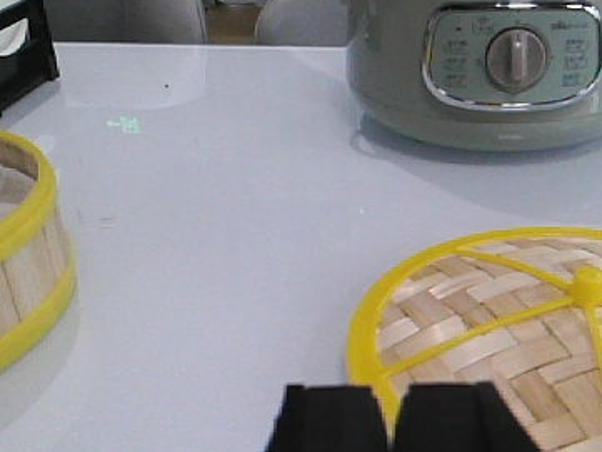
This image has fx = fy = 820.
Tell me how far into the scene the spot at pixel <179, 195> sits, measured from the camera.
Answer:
around 22.7 in
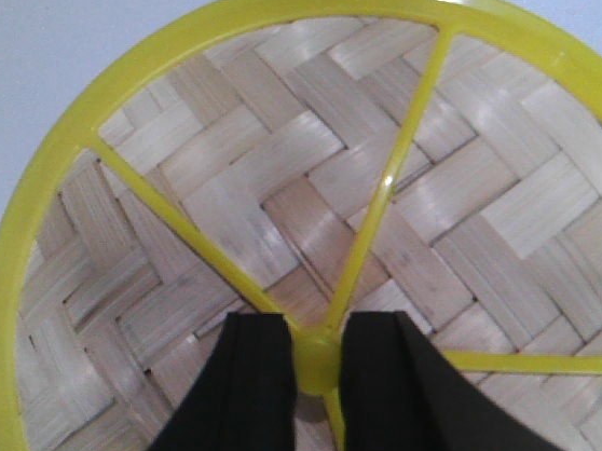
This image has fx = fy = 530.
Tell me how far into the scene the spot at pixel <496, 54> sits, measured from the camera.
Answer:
around 6.8 in
